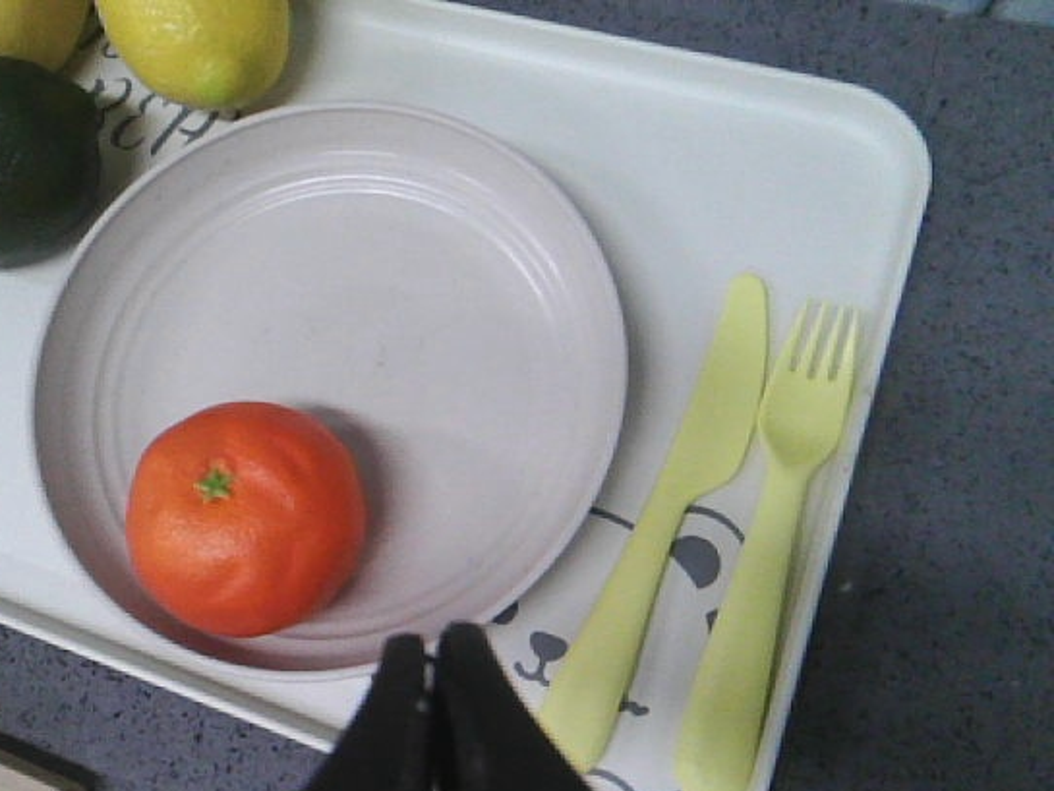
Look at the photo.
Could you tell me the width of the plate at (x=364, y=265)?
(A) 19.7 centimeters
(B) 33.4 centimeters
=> A
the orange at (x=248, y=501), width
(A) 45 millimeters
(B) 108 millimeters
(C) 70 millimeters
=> C
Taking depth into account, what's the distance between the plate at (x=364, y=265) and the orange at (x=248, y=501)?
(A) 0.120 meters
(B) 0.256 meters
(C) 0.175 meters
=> A
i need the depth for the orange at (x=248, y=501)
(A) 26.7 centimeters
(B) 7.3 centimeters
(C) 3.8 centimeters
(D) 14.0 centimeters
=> A
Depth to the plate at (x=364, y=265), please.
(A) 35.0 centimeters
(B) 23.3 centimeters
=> A
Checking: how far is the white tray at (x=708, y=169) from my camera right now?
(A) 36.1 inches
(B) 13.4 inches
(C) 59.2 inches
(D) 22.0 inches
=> B
